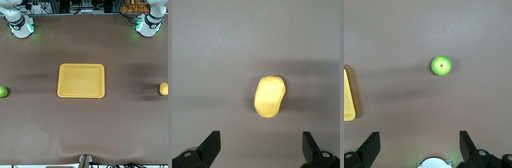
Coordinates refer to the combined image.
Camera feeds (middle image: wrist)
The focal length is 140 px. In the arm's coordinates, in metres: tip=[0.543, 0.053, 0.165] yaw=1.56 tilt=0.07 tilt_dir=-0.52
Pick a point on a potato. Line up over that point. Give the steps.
Potato: at (269, 96)
Going straight down, the gripper lands at: (267, 109)
Error right in the image ≈ 0.006 m
Error up in the image ≈ 0.029 m
Image right, in the arm's axes = (cos(yaw), sin(yaw)) = (cos(1.56), sin(1.56)) = (0.011, 1.000)
Image up, in the arm's axes = (-sin(yaw), cos(yaw)) = (-1.000, 0.011)
Move = error right · image right + error up · image up = 0.006 · (0.011, 1.000) + 0.029 · (-1.000, 0.011) = (-0.029, 0.006) m
Target = tip + move = (0.543, 0.053) + (-0.029, 0.006) = (0.514, 0.059) m
Distance to move = √((-0.029)² + 0.006²) = 0.030 m
Lined up already (within 0.02 m)? 0.030 ≥ 0.02, so no
